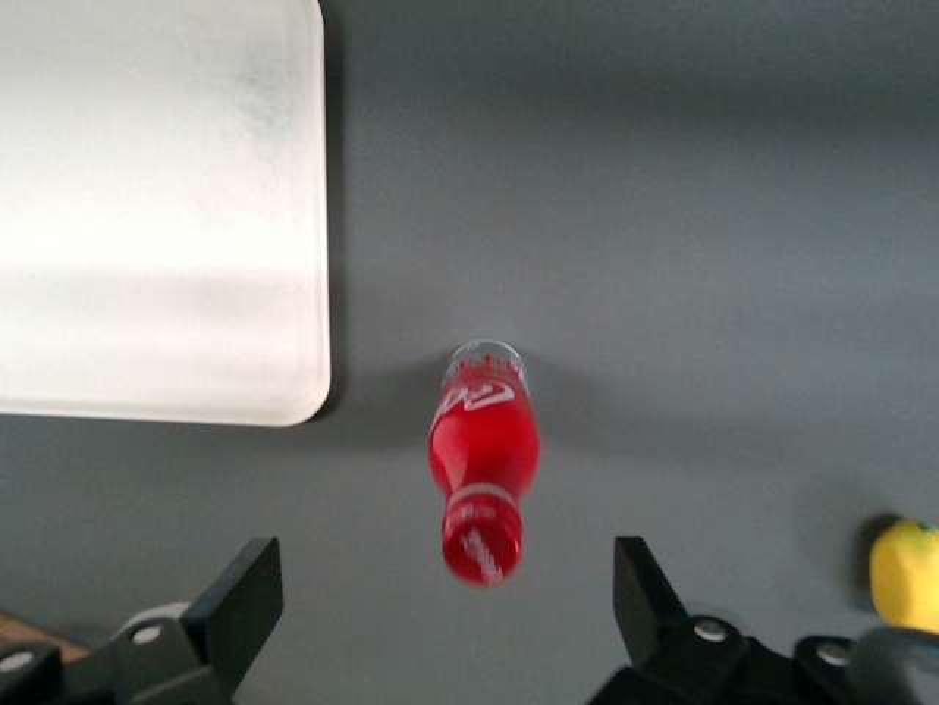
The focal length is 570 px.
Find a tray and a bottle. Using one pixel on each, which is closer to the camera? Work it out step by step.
Tray: at (145, 221), depth ≈ 33.6 cm
Bottle: at (480, 447), depth ≈ 22.8 cm
Depths: 22.8 < 33.6
Closer to the camera: bottle
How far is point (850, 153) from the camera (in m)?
0.327
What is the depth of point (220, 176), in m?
0.329
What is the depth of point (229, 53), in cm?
31.1
